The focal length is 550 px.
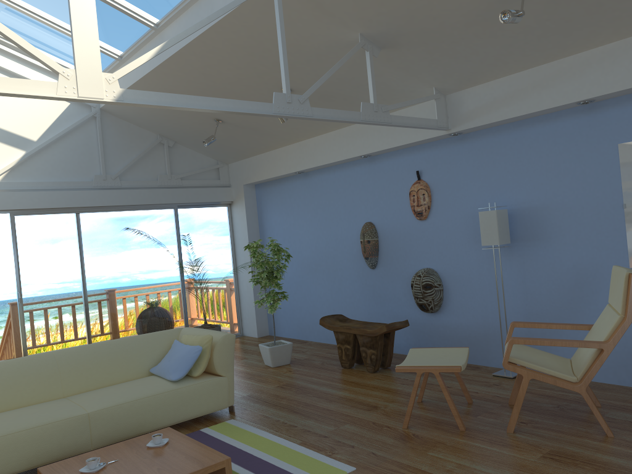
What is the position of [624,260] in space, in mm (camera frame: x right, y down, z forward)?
(2341, 180, 4148)

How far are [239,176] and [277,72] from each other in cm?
284

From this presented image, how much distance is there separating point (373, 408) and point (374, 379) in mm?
811

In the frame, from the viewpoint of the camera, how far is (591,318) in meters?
4.37

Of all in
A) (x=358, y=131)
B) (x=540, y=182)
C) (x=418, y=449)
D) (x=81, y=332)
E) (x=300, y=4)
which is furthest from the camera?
(x=81, y=332)

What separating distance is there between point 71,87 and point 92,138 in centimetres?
428

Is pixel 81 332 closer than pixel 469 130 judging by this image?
No

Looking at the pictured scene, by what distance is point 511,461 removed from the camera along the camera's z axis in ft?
10.2

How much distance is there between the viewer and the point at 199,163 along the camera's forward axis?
7864mm

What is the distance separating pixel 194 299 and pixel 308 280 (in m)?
1.74

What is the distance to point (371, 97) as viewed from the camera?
4.44 metres

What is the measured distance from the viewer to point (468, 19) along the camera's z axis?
3.97 m

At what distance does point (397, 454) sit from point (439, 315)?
7.84ft

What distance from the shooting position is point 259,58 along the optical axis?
5045mm

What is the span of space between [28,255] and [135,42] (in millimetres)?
2750

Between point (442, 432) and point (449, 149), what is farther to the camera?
point (449, 149)

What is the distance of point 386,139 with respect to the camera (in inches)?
222

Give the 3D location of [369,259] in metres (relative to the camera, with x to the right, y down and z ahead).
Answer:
(0.60, 0.25, 6.14)

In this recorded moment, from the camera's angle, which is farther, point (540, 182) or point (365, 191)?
point (365, 191)

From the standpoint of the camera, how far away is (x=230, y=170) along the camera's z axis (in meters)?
8.07

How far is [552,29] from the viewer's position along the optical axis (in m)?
3.91

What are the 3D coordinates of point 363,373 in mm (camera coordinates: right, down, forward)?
(458, 1327, 5314)

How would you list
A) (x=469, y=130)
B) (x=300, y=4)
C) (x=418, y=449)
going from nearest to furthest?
1. (x=418, y=449)
2. (x=300, y=4)
3. (x=469, y=130)
